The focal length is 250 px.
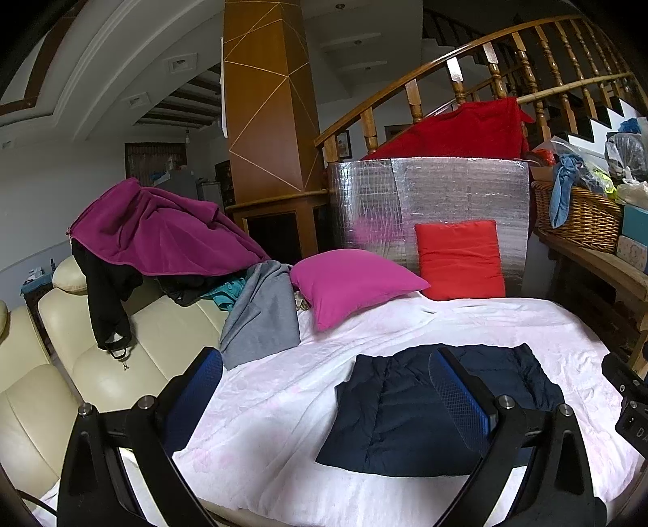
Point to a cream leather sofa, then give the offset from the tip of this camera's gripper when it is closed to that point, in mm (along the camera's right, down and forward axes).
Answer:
(118, 367), offset (-501, 184, 298)

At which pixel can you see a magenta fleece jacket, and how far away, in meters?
(162, 231), 0.599 meters

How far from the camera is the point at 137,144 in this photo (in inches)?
116.37

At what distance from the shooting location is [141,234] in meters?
0.564

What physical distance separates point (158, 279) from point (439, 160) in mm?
1235

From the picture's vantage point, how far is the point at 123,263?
522 millimetres

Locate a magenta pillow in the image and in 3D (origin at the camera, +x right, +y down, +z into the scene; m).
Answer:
(352,284), at (0.092, 0.018, 0.766)

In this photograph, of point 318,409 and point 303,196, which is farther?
point 303,196

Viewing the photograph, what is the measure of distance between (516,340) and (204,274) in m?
0.963

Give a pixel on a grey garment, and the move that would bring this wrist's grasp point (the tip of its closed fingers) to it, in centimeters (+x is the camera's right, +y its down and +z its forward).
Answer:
[263,316], offset (-19.6, 9.2, 67.4)

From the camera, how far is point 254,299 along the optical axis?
0.843 metres

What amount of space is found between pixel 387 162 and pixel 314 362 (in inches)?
36.96

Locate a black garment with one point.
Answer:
[107, 300]

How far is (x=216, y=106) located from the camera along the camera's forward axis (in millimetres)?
3419

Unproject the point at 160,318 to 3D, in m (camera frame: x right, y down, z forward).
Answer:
(-0.478, 0.116, 0.618)

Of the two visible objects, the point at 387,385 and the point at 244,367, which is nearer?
the point at 387,385

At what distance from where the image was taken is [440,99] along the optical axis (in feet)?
9.966

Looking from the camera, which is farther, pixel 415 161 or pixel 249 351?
pixel 415 161

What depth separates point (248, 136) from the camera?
101.2 centimetres

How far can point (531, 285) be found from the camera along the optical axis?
1004 mm

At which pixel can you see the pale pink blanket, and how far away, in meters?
(263, 426), 0.466 meters

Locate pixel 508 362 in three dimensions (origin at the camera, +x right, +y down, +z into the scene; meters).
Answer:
(0.434, 0.195, 0.439)

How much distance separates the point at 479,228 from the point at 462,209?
12.4 centimetres
